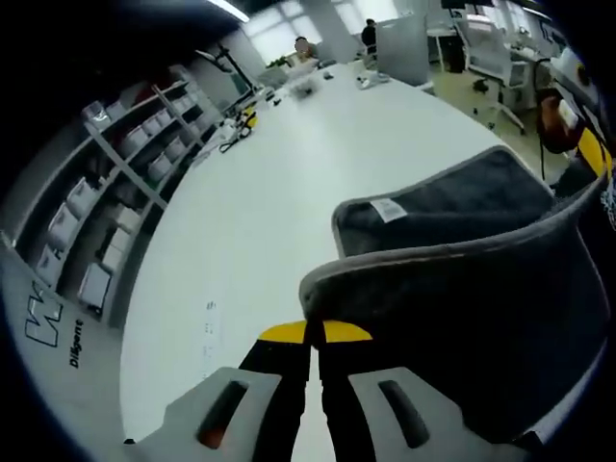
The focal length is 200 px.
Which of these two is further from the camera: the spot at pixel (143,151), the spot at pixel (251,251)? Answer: the spot at pixel (143,151)
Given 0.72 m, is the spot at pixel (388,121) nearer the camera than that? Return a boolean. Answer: true
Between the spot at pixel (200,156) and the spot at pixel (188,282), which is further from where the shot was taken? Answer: the spot at pixel (200,156)
